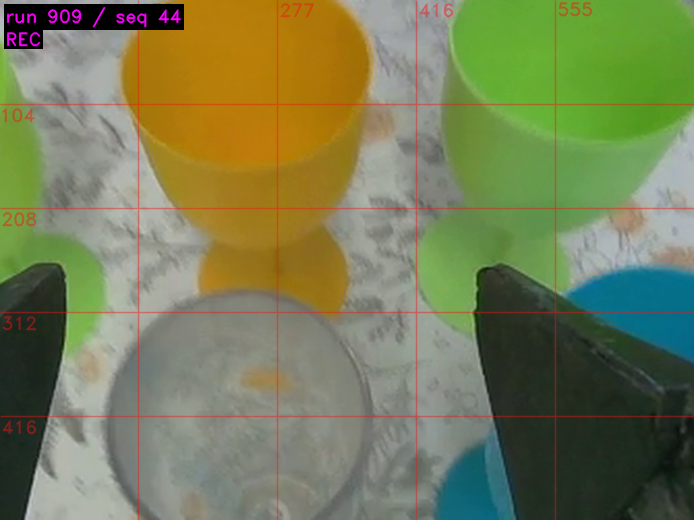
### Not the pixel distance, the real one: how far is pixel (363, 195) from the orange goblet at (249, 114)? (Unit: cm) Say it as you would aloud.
twelve centimetres

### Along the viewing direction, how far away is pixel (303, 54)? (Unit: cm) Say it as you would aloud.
thirty centimetres

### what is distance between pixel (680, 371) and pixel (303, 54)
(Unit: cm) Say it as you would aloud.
twenty-two centimetres

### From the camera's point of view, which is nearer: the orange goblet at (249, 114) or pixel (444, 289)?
the orange goblet at (249, 114)

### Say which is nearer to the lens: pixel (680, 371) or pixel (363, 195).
pixel (680, 371)

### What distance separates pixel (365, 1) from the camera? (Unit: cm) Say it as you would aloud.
fifty centimetres

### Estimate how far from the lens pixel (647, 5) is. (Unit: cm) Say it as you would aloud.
twenty-eight centimetres

